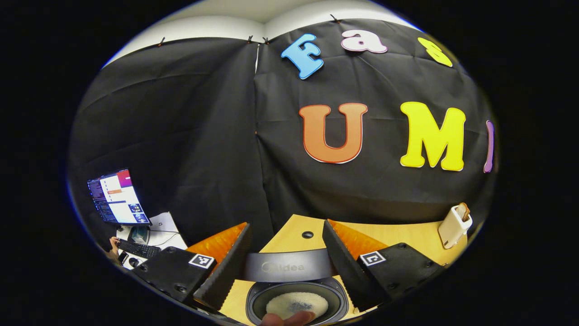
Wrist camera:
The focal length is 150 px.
What distance separates the surface at <334, 249> from the camera? No need to be exact.
=> 4 inches
What's the depth of the surface at <232, 139> in this frame? No need to be exact.
=> 28 inches
Let me check the distance from the surface at <397, 124> to the surface at <232, 139>. No need to be exact.
=> 31 inches
